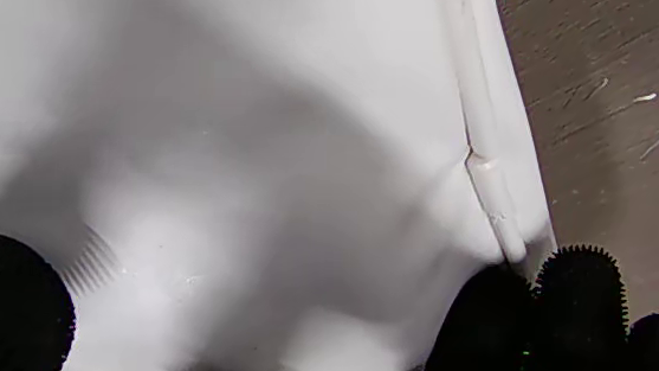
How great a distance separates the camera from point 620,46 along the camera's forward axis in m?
0.142

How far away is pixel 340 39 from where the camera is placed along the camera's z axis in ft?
0.346

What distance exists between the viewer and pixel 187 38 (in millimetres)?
102

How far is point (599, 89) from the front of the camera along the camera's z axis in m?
0.151

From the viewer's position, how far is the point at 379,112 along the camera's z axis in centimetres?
11.3

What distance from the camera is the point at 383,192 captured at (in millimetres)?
122

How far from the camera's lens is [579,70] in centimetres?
14.7

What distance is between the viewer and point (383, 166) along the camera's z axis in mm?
119

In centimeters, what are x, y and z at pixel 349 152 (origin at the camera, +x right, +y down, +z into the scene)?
(0.4, -0.6, 11.6)

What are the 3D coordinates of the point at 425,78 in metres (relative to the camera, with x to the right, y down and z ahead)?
(0.017, -0.019, 0.113)

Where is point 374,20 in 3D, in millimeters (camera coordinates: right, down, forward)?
(7, -27, 106)

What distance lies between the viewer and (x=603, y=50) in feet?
0.470
